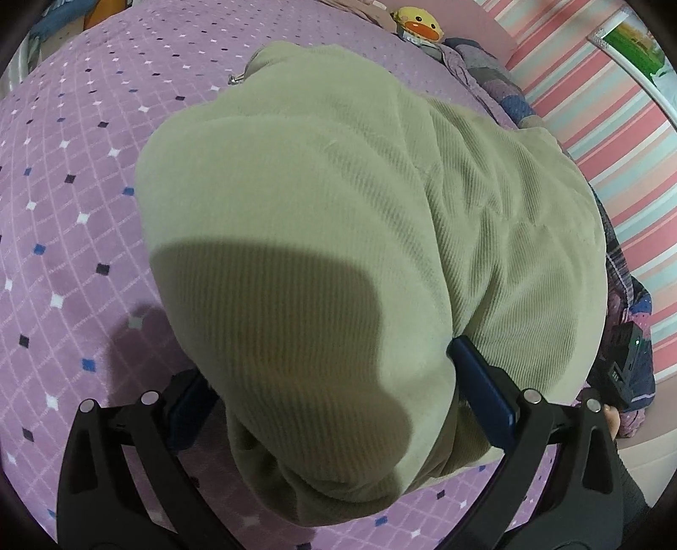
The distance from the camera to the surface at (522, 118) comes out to 76.8 cm.
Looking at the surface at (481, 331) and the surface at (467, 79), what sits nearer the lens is the surface at (481, 331).
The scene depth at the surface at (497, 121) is 78.4 cm.
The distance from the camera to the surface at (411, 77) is 42.8 cm.
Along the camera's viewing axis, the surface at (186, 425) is 6.2 cm out.
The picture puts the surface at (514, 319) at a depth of 10.0 cm.
